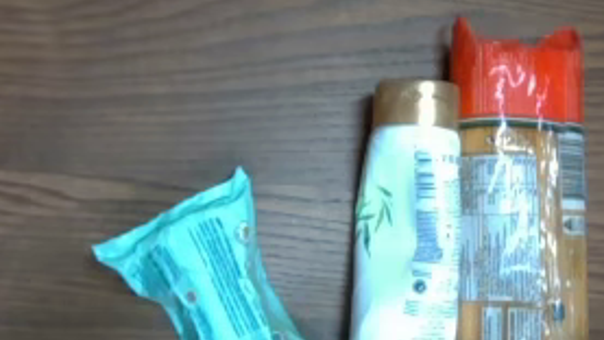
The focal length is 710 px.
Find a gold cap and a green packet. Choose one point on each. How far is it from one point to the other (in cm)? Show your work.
Gold cap: at (415, 101), depth ≈ 37.6 cm
Green packet: at (188, 262), depth ≈ 35.4 cm
Difference across the image ≈ 14.2 cm
Depth difference = 37.6 - 35.4 = 2.2 cm
Distance = sqrt(difference across the image^2 + depth difference^2) = sqrt(14.2^2 + 2.2^2) = 14.4 cm
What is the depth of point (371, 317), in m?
0.369
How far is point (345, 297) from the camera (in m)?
0.401
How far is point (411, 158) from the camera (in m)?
0.373
